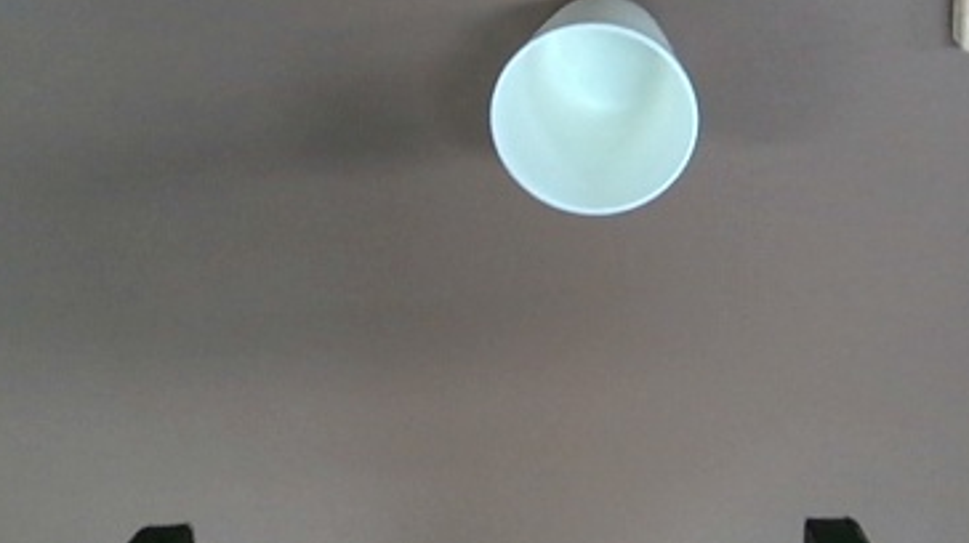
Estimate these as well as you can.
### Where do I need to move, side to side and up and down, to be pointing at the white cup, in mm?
right 26 and up 51

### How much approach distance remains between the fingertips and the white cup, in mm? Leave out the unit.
299

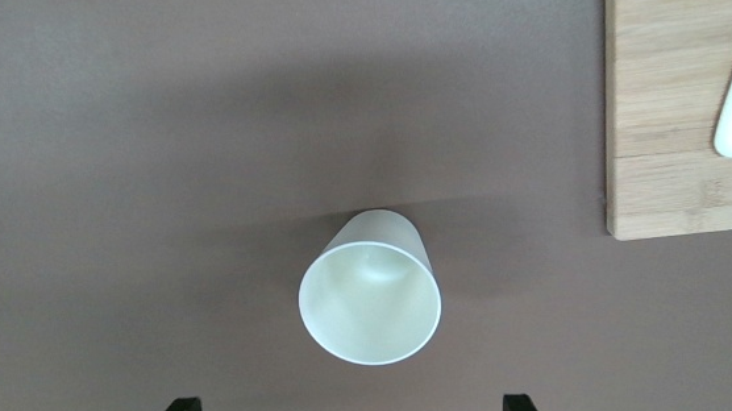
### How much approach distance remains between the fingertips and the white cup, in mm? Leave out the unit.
167

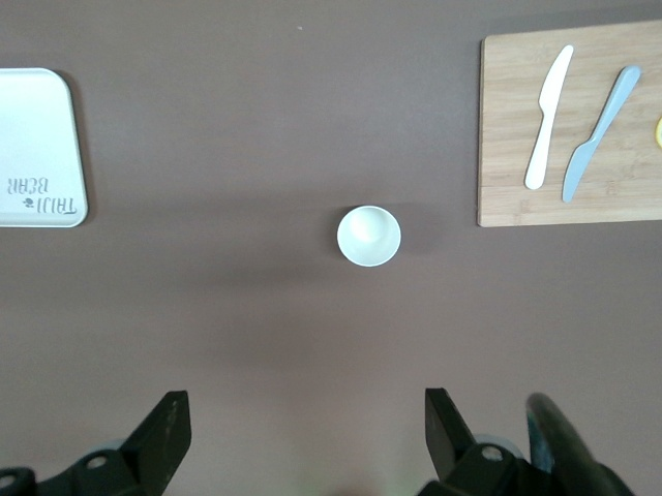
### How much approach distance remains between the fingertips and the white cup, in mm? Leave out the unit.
387

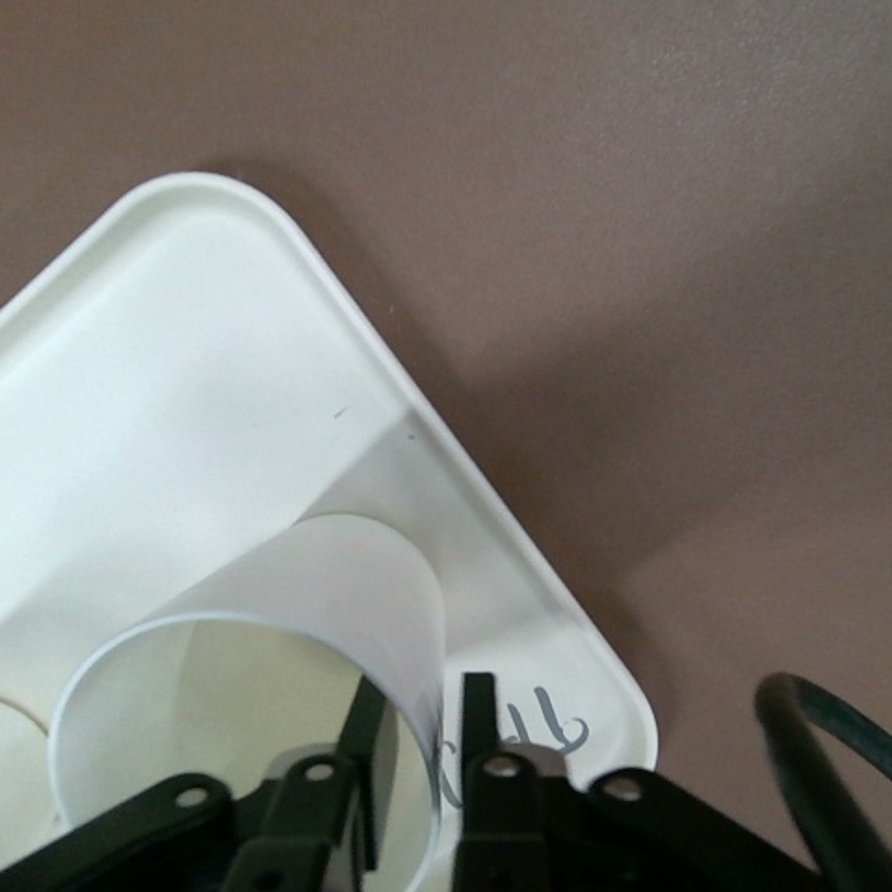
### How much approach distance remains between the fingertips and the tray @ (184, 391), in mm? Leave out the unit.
49

